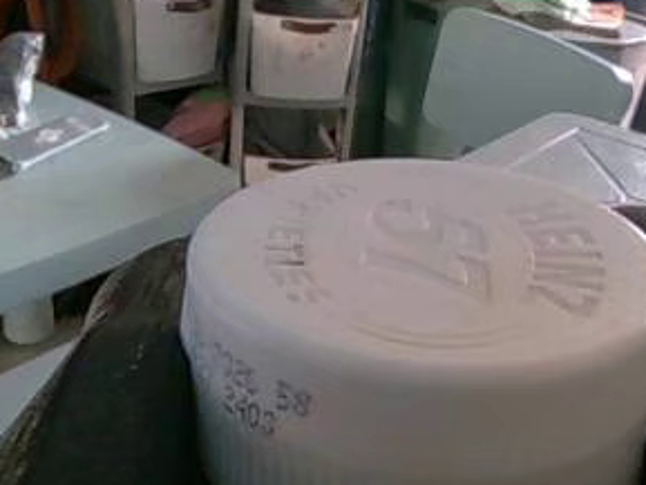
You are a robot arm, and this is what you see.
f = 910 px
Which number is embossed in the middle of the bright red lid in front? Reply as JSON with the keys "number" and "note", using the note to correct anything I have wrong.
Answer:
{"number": "57", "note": "The lid is white, not bright red."}
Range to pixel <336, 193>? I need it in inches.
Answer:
3.2in
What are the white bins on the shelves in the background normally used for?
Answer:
Storing things
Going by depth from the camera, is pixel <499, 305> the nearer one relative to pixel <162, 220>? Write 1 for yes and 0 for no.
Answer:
1
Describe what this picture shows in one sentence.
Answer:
A large white Heinz lid with raised lettering and a printed code on its side fills the foreground, with pale tabletops, a chair back and shelves of white bins behind it.
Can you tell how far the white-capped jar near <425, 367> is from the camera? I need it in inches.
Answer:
2.2in
